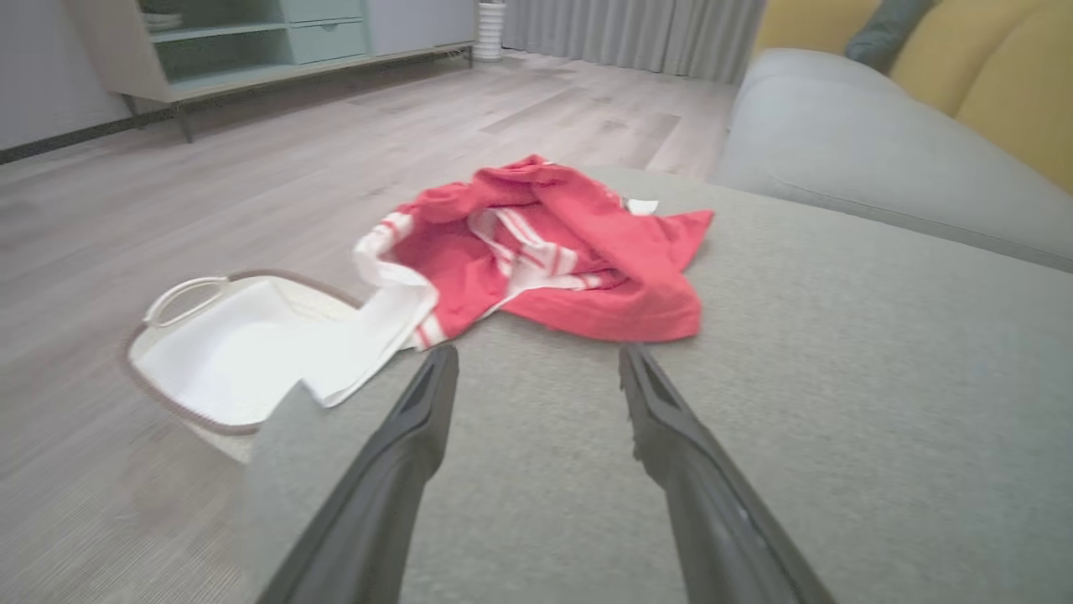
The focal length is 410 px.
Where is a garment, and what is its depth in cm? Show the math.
Pixel: (523, 242)
Opposite edges: (354, 257), (699, 244)
Span in the image = √((699 - 354)² + (257 - 244)²) = 345 px
Real span ≈ 23.6 cm
Depth = focal length · real span / span in the image = 410 · 23.6 / 345 = 28.0 cm
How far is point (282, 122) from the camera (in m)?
1.653
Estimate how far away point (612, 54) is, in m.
3.316
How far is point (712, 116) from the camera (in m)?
2.271
